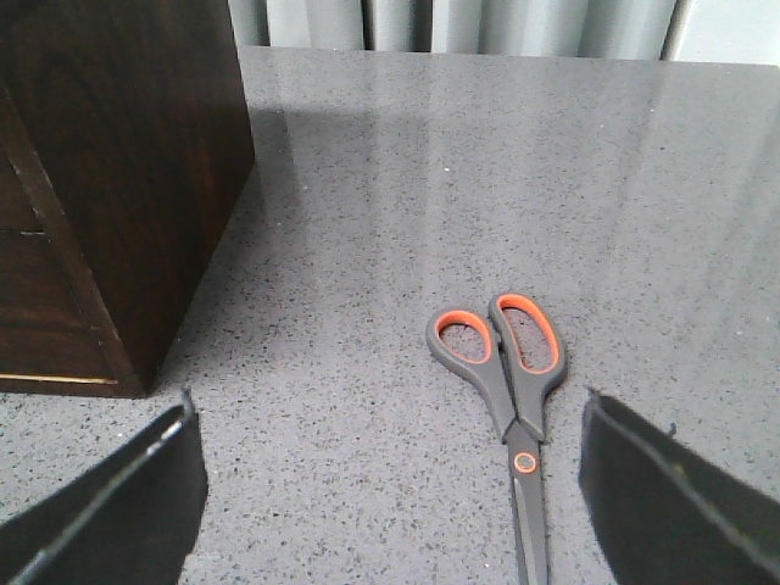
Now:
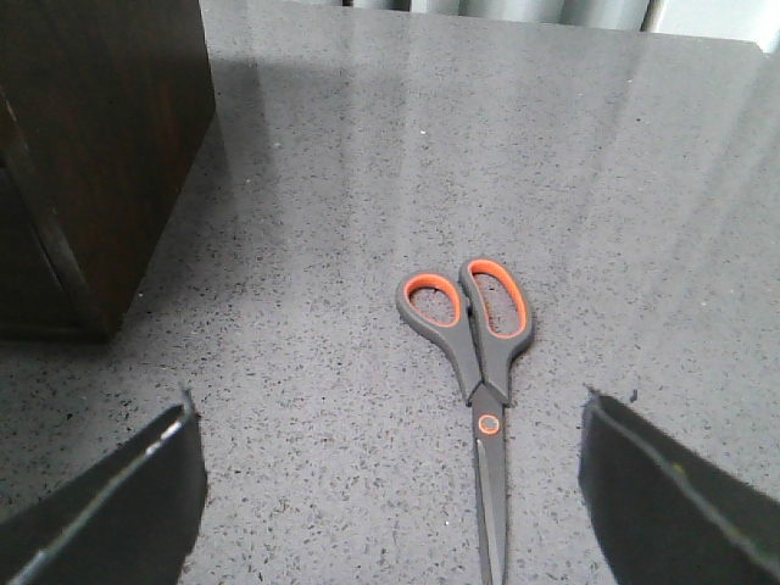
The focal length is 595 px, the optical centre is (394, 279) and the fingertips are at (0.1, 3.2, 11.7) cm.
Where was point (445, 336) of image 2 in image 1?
[477, 373]
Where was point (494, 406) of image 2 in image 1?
[529, 443]
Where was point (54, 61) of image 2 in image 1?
[91, 128]
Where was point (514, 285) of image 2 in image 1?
[545, 319]
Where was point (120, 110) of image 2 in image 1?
[157, 166]
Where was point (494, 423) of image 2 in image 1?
[531, 461]
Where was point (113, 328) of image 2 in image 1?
[152, 374]
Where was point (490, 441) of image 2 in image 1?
[527, 480]
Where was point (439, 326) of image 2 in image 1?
[470, 362]
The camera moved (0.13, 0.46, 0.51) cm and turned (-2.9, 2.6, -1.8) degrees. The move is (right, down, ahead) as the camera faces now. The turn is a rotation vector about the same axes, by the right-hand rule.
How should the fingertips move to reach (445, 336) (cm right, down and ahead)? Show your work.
Same point in image 1: (477, 373)
Lens distortion: small
With the camera's turn undone = (477, 373) rotated by (2.9, -2.6, 1.8) degrees = (447, 344)
Disparity in y = 344 - 336 = 8 px, too small to triangulate
Depth: about 32.7 cm
Right of the camera = (x - centre x) * depth / focal length = (445 - 394) * 32.7 / 595 = 2.8 cm
Down from the camera = (y - centre y) * depth / focal length = (336 - 279) * 32.7 / 595 = 3.1 cm
From the fingertips = (right, down, depth) - fingertips = (2.8, 3.1, 32.7) - (0.1, 3.2, 11.7) = (2.7, -0.1, 21.0) cm
Between the fingers? no
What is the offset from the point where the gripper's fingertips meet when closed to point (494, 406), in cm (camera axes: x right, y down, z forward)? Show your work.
Same point in image 1: (529, 443)
Lens distortion: small
With the camera's turn undone = (529, 443) rotated by (2.9, -2.6, 1.8) degrees = (495, 413)
Disparity in y = 413 - 406 = 7 px, too small to triangulate
Depth: about 30.0 cm
Right of the camera = (x - centre x) * depth / focal length = (494 - 394) * 30.0 / 595 = 5.0 cm
Down from the camera = (y - centre y) * depth / focal length = (406 - 279) * 30.0 / 595 = 6.4 cm
From the fingertips = (right, down, depth) - fingertips = (5.0, 6.4, 30.0) - (0.1, 3.2, 11.7) = (4.9, 3.2, 18.3) cm
Between the fingers? no
